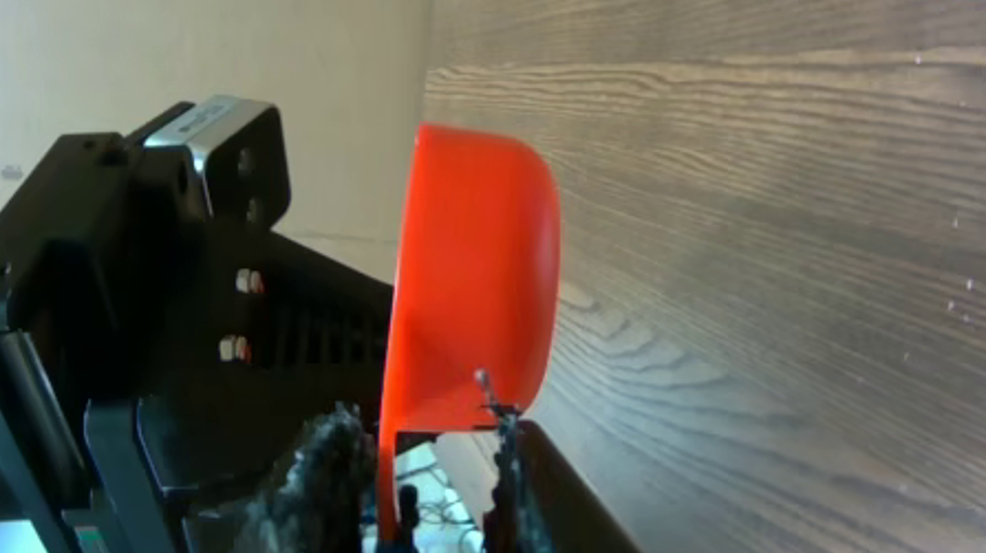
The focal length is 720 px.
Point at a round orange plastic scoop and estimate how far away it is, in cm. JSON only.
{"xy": [453, 327], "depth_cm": 11.1}
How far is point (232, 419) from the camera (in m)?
0.13
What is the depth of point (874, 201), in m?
0.29
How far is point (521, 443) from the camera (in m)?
0.08
